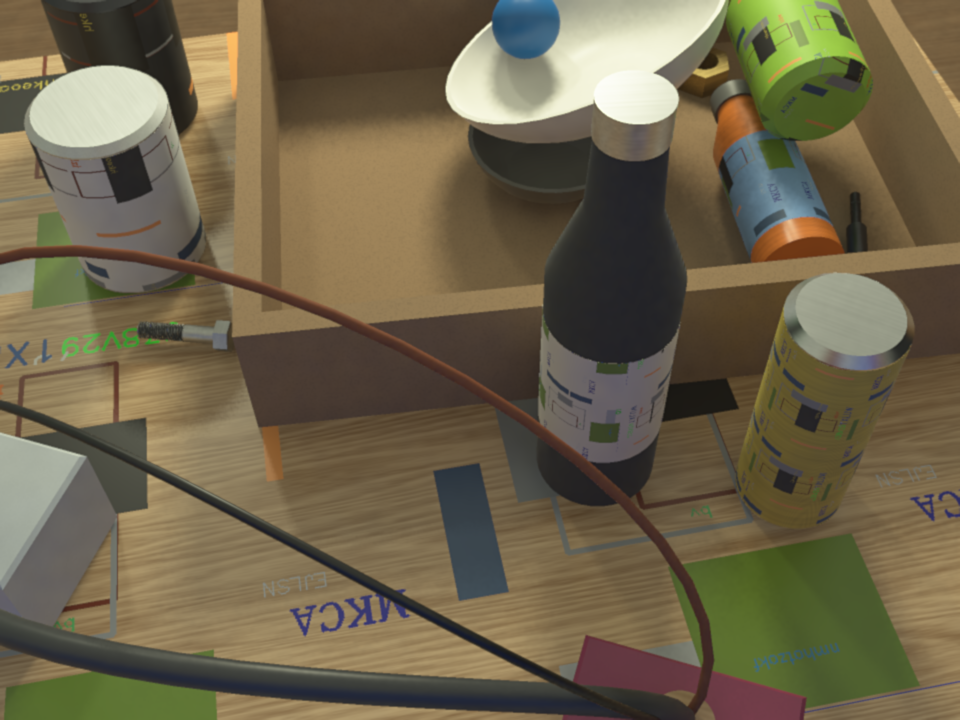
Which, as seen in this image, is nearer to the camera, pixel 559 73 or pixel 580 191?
pixel 580 191

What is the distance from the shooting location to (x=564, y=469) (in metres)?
0.555

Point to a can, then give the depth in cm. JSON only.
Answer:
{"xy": [117, 173], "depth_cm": 59.1}

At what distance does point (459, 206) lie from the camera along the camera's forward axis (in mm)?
701

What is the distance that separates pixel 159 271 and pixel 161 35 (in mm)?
152

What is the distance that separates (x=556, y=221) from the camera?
69.2 cm

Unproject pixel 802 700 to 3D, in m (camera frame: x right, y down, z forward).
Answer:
(0.133, 0.140, 0.471)

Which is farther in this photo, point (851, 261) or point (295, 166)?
point (295, 166)

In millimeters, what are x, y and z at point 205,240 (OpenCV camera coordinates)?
(-163, -71, 681)

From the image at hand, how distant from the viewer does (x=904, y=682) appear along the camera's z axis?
20.16 inches

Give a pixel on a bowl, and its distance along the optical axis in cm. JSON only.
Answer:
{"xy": [579, 65], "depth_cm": 72.2}

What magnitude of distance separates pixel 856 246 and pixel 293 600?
1.223 feet

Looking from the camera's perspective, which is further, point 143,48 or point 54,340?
point 143,48

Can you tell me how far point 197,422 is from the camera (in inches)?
23.88

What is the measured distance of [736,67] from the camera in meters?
0.782

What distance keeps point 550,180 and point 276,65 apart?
209 mm

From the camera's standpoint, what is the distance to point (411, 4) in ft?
2.445

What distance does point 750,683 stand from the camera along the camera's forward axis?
476 mm

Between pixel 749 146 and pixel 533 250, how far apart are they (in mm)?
138
